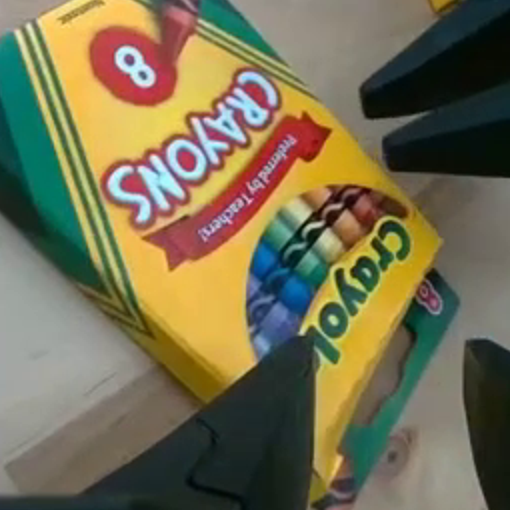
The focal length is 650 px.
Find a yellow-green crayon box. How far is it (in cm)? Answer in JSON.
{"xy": [133, 125], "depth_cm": 12.7}
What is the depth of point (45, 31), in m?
0.123
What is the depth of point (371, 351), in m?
0.144
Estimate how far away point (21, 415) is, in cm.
10.9
